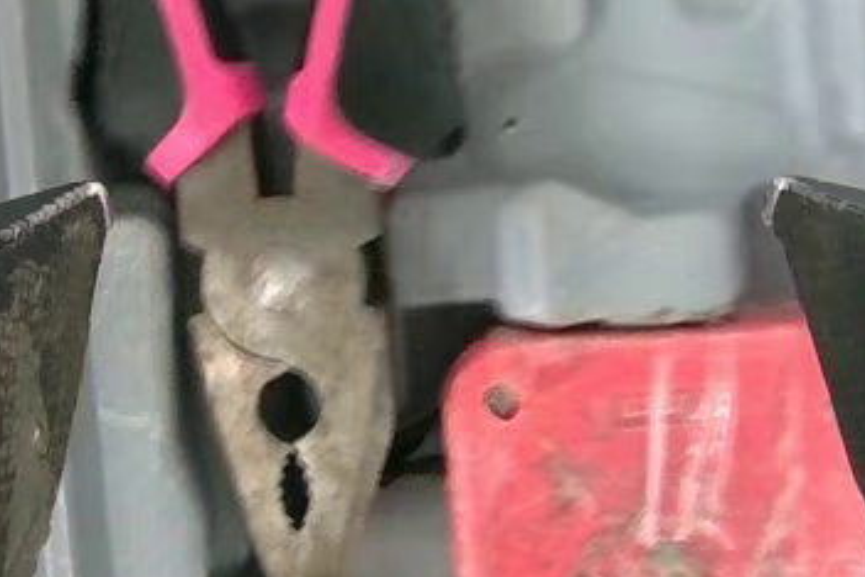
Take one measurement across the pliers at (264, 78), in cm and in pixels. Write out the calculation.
Actual size ≈ 4.8 cm
Opposite edges: (82, 78), (454, 78)
Apparent size = 454 - 82 = 372 px
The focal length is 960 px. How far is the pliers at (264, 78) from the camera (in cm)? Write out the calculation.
Distance = focal length · actual size / apparent size = 960 · 4.8 / 372 = 12.4 cm
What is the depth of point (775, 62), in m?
0.132
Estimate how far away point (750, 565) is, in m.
0.124
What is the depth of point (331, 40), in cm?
12.0
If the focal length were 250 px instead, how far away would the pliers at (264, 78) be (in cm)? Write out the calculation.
Distance = focal length · actual size / apparent size = 250 · 4.8 / 372 = 3.2 cm
